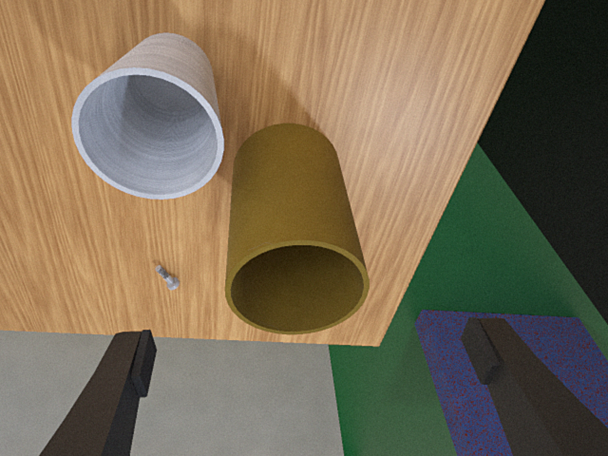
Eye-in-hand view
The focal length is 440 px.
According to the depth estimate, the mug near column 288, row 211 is 22.4 centimetres from the camera.
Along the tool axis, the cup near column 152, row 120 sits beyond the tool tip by 17.3 centimetres.
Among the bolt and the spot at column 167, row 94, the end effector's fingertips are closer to the spot at column 167, row 94.
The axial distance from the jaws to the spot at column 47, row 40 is 18.9 centimetres.
